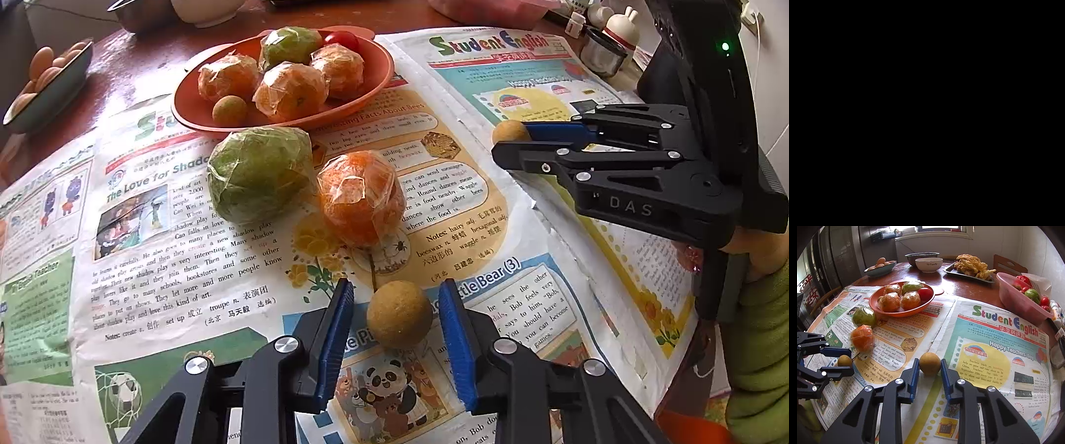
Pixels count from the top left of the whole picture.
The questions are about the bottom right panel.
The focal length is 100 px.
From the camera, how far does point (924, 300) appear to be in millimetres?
193

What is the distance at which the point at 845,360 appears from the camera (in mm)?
112

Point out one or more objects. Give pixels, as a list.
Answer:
- orange bowl [891, 311]

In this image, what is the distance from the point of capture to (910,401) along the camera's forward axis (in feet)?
0.215

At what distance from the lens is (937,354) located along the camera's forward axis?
0.456ft

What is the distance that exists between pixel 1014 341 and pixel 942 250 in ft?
3.976

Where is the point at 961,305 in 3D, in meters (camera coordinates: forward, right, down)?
(0.204, 0.068, -0.067)

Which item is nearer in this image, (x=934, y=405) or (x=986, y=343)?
(x=934, y=405)

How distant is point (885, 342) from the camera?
6.02 inches

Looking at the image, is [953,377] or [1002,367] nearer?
[953,377]

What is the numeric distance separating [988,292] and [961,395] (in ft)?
0.999

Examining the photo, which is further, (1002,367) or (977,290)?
(977,290)

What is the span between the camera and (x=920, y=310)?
172mm

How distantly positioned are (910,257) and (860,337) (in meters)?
0.473

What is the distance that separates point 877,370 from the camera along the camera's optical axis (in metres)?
0.124

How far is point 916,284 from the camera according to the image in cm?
20.0

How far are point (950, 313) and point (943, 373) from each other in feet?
0.403

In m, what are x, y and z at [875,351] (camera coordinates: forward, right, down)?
(0.144, -0.084, 0.023)
